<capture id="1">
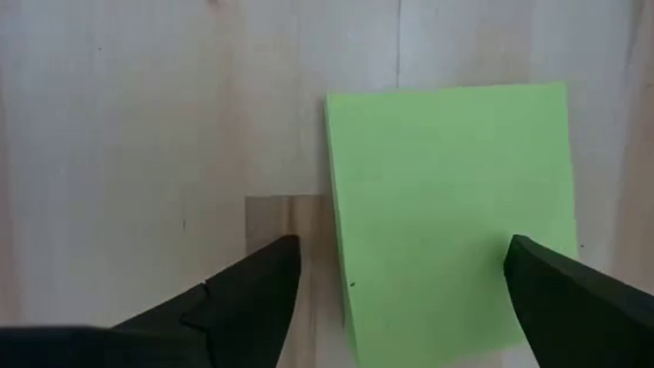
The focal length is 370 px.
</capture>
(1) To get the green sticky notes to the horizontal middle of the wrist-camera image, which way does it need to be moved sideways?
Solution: left
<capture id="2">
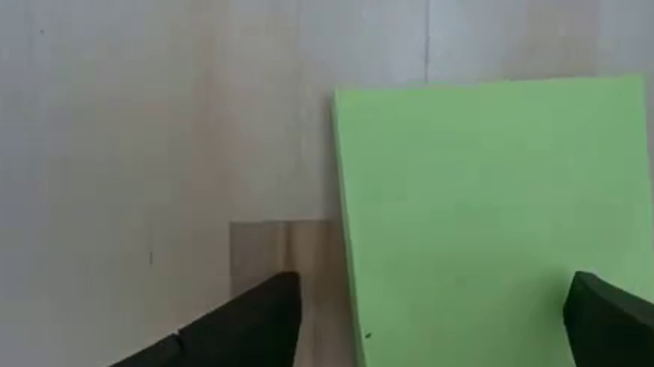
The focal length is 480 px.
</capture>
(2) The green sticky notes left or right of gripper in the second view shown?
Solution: right
